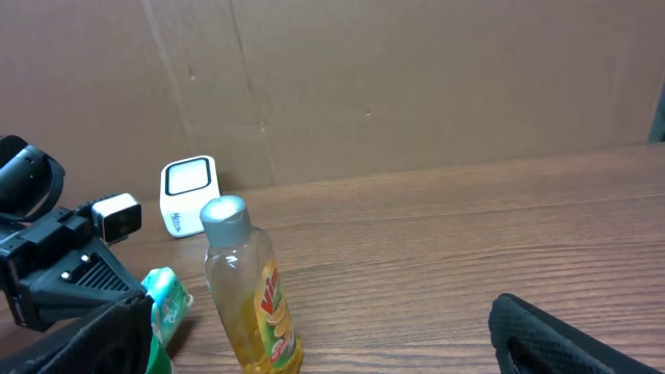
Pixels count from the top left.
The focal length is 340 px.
Question: To extend this photo's scene beyond the yellow bottle at (241, 263), continuing away from the gripper, should I add canvas on the right or left edge?
Answer: left

Question: Is the teal packet at (167, 291) inside a full-height crop that spans from the image's right edge to the gripper?
Answer: no

